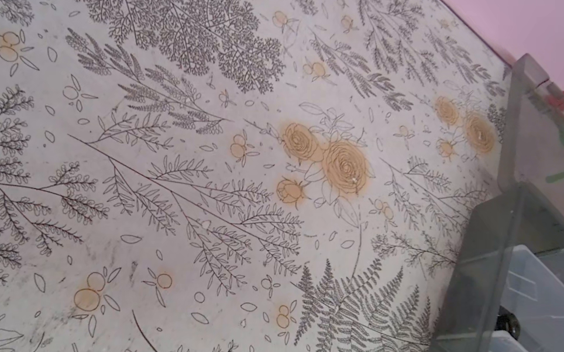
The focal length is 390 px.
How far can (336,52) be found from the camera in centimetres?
35.4

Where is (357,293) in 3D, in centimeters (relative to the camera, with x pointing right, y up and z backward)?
(5.2, -7.9, -27.7)

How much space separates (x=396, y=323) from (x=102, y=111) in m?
0.239

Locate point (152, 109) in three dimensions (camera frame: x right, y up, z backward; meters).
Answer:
(-0.084, 0.038, -0.252)

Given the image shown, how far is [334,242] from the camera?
283 millimetres

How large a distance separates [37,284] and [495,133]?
1.383ft

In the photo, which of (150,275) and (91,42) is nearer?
(150,275)

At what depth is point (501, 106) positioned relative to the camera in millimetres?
448

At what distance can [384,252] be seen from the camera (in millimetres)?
302

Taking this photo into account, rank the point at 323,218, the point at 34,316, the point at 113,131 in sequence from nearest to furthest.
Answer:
the point at 34,316 → the point at 113,131 → the point at 323,218

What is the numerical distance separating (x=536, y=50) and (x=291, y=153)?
1.176 feet

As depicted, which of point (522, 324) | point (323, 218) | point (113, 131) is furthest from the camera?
point (522, 324)

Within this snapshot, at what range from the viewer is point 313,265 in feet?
0.877

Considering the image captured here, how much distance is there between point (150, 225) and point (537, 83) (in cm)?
45.3

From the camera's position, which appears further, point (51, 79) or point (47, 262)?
point (51, 79)

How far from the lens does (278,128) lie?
11.61 inches

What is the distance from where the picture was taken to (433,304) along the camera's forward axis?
30.8cm

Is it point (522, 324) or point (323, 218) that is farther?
point (522, 324)

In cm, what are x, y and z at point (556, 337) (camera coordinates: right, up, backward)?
(20.0, -11.3, -29.8)

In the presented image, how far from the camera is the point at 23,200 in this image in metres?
0.195

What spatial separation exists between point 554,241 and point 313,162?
22.1 centimetres

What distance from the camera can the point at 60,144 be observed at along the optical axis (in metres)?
0.215

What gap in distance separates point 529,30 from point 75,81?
1.541 feet
